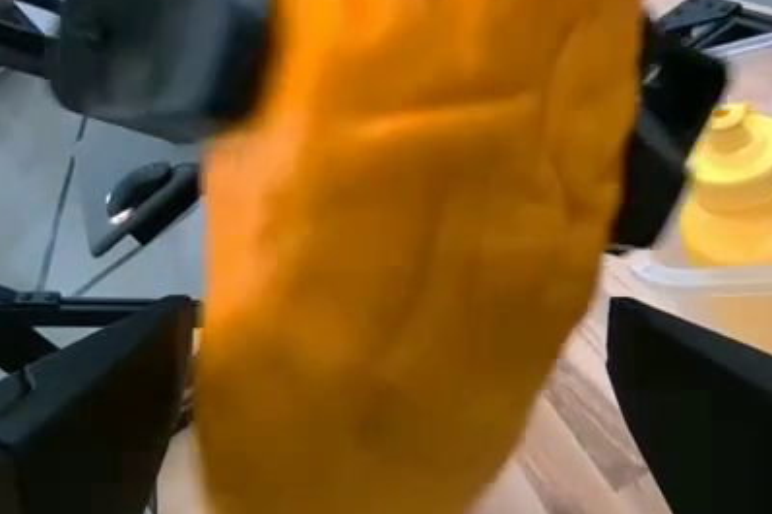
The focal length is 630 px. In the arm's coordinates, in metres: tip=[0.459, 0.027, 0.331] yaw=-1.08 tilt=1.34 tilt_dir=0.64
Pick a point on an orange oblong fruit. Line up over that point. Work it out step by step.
Orange oblong fruit: pixel (414, 175)
Where the gripper would land: (400, 320)
Error right in the image ≈ 0.019 m
Error up in the image ≈ -0.015 m, after correcting for the viewing angle (in raw pixels, the point is above the landing spot)
Image right, in the arm's axes = (cos(yaw), sin(yaw)) = (cos(-1.08), sin(-1.08)) = (0.471, -0.882)
Image up, in the arm's axes = (-sin(yaw), cos(yaw)) = (0.882, 0.471)
Move = error right · image right + error up · image up = 0.019 · (0.471, -0.882) + (-0.015) · (0.882, 0.471) = (-0.004, -0.024) m
Target = tip + move = (0.459, 0.027) + (-0.004, -0.024) = (0.455, 0.003) m
Distance to move = √((-0.004)² + (-0.024)²) = 0.024 m
Already lined up (within 0.02 m)? 0.024 ≥ 0.02, so no
